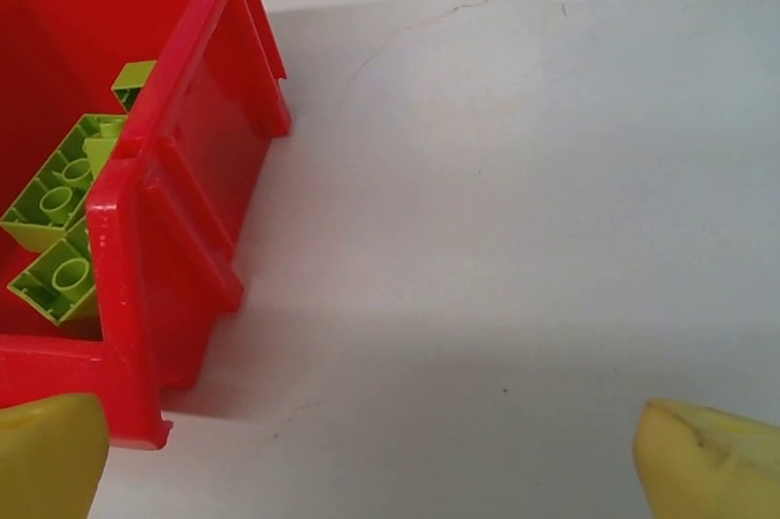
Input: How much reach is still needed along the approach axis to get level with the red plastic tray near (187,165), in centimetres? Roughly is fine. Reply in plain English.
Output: To be level with the red plastic tray near (187,165), the gripper must still advance 7 cm.
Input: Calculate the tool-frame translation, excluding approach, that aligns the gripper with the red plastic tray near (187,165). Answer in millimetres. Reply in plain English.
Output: In the gripper frame, pointing the fingers straight at the red plastic tray near (187,165) calls for a shift of 50 mm to the left and 23 mm up.
